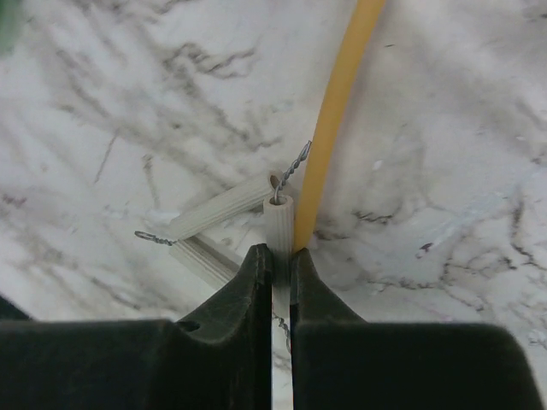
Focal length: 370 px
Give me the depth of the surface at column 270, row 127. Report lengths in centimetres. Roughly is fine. It's 14 centimetres away.
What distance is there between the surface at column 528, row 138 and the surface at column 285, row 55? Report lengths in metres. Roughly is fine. Around 0.09 metres, point to point.
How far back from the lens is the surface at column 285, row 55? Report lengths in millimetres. I'd estimate 126 millimetres.
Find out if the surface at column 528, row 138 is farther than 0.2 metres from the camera no
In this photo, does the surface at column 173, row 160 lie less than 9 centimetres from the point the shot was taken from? no
